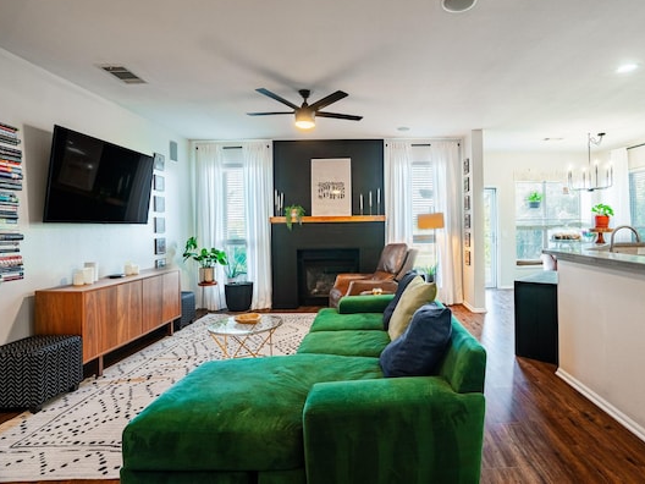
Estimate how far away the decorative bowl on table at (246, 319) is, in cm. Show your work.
Endpoints: (234, 317), (261, 317)
Physical size ≈ 22.9 cm
Size in pixels = 261 - 234 = 27 px
Focal length ≈ 350 px
Distance from the camera = focal length * physical size / size in pixels = 350 * 22.9 / 27 = 296.9 cm
